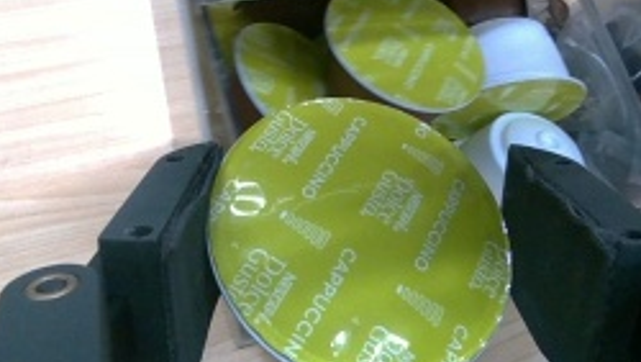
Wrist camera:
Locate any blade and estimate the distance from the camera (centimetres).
I can't find the blade in this picture.
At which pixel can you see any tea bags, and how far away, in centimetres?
I'd need a view that shows the tea bags, and this one doesn't.
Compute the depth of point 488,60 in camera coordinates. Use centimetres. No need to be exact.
Around 18 cm.
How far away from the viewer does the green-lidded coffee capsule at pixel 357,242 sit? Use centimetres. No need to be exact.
Maybe 9 cm.
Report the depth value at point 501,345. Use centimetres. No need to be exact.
Roughly 21 cm from the viewpoint.
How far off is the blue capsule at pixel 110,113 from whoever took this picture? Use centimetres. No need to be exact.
I don't see a blue capsule.
